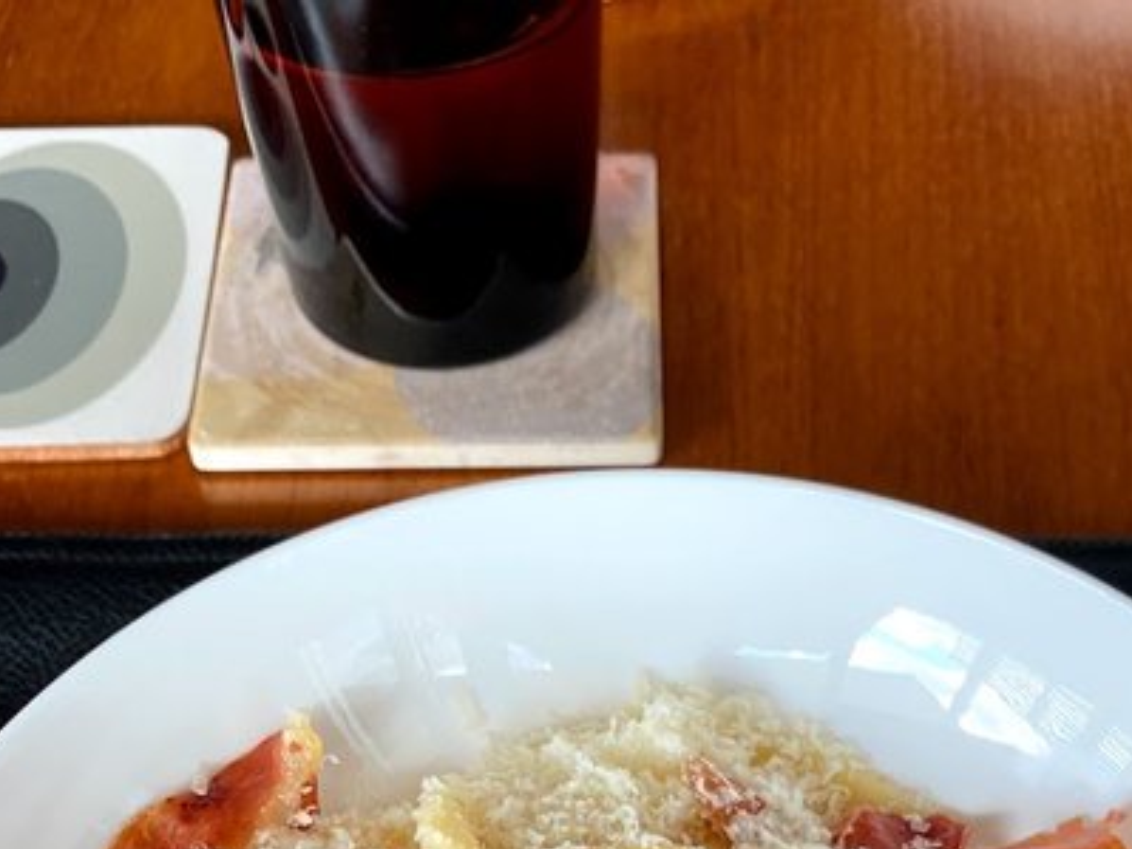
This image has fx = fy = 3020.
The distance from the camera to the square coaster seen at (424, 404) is 65.2 cm.
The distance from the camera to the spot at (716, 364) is 66.3 cm.
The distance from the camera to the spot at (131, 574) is 62.4 cm.
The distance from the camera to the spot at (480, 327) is 65.5 cm.
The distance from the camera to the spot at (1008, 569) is 56.9 cm.
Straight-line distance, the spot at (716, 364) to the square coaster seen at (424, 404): 6.5 cm.
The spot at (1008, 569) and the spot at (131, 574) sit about 18.4 cm from each other.
